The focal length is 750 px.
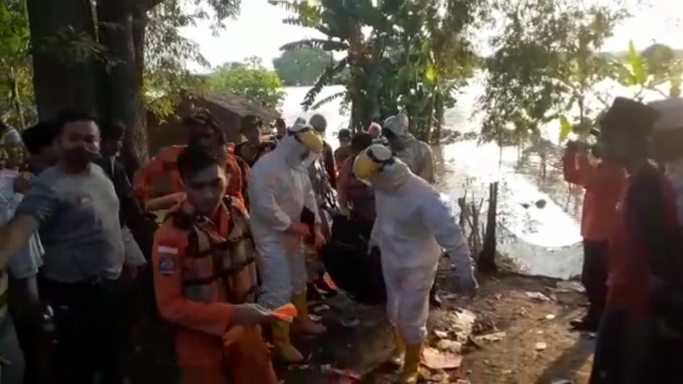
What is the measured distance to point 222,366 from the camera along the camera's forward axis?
10.6ft

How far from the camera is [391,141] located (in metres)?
7.52

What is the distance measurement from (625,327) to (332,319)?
3.80 m

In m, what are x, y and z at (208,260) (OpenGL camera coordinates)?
(-0.55, -0.29, -3.13)

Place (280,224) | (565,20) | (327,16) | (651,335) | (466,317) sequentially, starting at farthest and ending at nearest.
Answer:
(327,16) > (565,20) > (466,317) > (280,224) > (651,335)

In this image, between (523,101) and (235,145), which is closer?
(235,145)

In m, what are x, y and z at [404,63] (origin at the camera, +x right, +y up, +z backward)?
(1.70, 3.49, -20.41)

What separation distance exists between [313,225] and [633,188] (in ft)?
10.9

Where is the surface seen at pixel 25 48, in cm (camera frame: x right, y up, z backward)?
(-318, 144, -757)

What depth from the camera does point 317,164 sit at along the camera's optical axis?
26.0ft

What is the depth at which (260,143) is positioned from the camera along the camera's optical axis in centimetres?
760

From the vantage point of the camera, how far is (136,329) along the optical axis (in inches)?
204

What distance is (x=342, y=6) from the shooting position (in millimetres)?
18828

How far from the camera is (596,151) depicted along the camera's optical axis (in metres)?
6.03

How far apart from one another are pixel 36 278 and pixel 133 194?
147 cm

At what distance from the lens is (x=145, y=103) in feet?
32.2

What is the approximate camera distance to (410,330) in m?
5.34

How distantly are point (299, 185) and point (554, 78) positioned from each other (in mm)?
8441

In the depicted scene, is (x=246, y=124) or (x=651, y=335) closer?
(x=651, y=335)

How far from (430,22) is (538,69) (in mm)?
2117

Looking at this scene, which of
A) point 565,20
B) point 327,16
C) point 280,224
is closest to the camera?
point 280,224

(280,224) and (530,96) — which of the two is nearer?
(280,224)

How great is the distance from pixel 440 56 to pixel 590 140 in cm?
319
